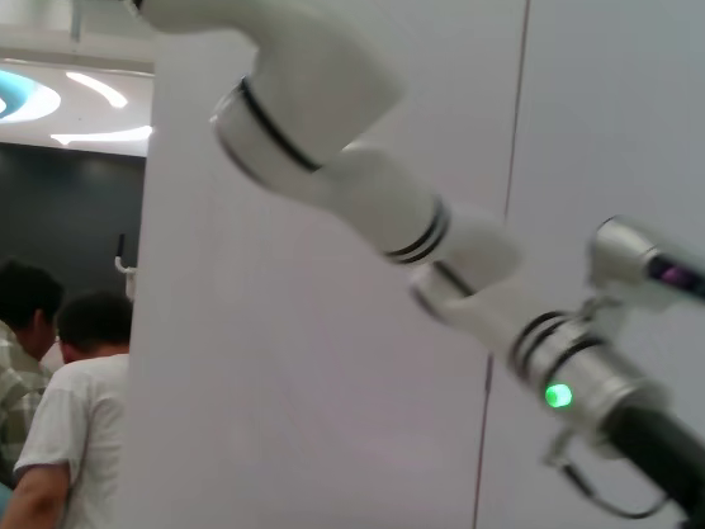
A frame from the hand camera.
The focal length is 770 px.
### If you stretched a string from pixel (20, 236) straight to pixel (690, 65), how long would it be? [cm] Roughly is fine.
~315 cm

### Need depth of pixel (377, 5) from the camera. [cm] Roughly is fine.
~76 cm

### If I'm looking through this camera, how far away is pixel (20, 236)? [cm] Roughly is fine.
~336 cm

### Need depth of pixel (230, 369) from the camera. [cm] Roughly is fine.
~75 cm

